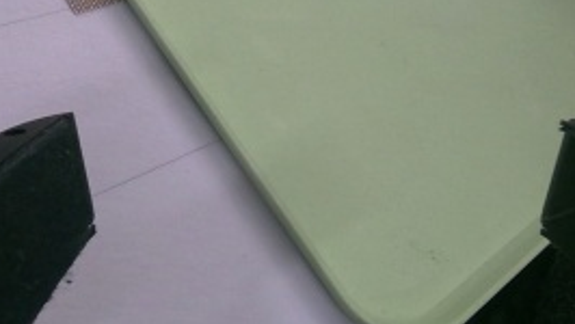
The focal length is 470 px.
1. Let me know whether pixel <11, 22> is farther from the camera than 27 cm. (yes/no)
No.
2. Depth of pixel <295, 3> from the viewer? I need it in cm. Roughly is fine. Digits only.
25
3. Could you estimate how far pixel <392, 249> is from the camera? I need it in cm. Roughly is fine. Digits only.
20
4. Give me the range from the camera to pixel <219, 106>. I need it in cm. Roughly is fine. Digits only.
21
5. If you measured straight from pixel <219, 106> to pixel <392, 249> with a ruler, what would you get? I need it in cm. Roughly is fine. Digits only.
10
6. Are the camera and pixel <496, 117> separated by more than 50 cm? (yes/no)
No.
